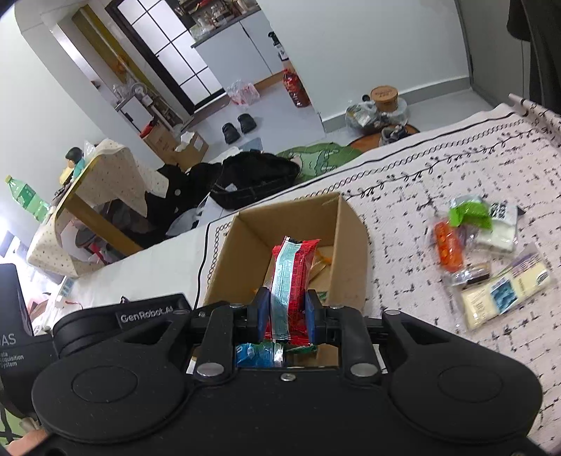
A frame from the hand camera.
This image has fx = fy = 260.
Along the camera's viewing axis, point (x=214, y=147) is 74.8 in out.
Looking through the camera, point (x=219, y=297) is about 11.7 in away.
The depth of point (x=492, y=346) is 7.3 in.
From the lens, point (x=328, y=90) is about 46.4 in away.
